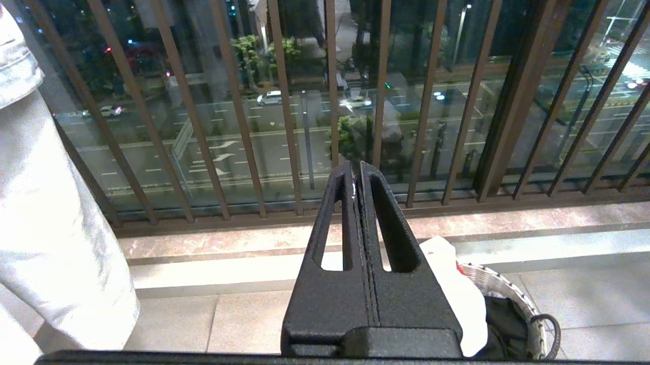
Prompt: What distance is the dark balcony bars at pixel column 284, row 102 from the camera at?
A. 36.7 inches B. 16.8 inches
Response: A. 36.7 inches

Prompt: Assess if the spot at pixel column 572, row 172 is at a larger distance from the camera than the spot at pixel column 501, row 297.
A. No B. Yes
Response: B. Yes

Prompt: What's the camera's distance to the spot at pixel column 597, row 197?
A. 45.9 inches B. 22.3 inches
Response: A. 45.9 inches

Prompt: Report the point-to-point distance between the dark balcony bars at pixel column 284, row 102 and the spot at pixel column 229, row 269.
A. 26.3 inches B. 12.0 inches
Response: A. 26.3 inches

Prompt: what is distance of the spot at pixel column 232, row 267 to the camera
A. 84.3 inches B. 147.8 inches C. 48.0 inches
Response: C. 48.0 inches

